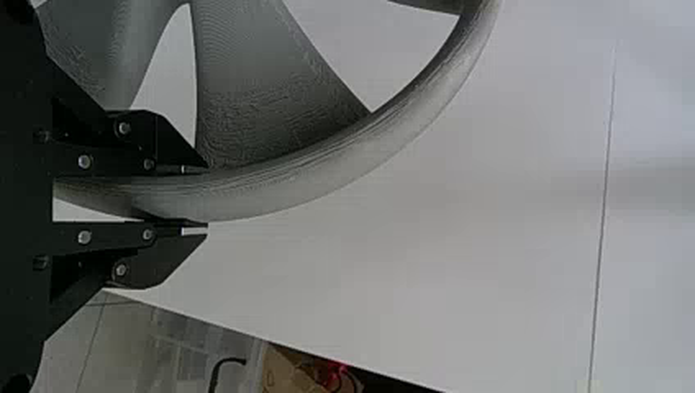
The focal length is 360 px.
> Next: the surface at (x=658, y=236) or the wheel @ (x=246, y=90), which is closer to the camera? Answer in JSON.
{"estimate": "wheel @ (x=246, y=90)"}
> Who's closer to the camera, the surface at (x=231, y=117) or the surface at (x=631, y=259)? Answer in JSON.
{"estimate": "surface at (x=231, y=117)"}
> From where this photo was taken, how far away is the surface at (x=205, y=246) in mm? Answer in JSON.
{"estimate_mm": 500}
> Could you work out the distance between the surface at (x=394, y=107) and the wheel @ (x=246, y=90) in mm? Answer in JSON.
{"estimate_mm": 68}
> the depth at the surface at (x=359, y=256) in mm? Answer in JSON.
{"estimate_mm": 439}
